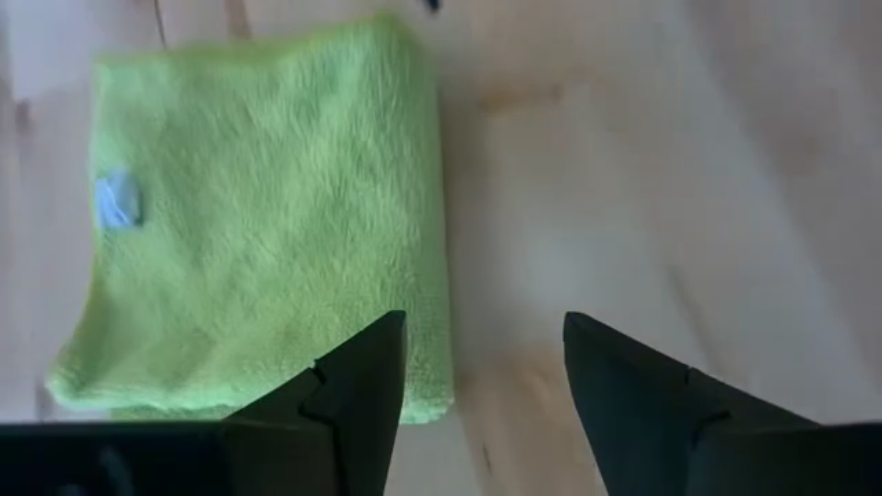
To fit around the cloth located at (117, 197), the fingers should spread 0.7 inches.
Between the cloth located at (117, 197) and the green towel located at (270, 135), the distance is 2.6 inches.
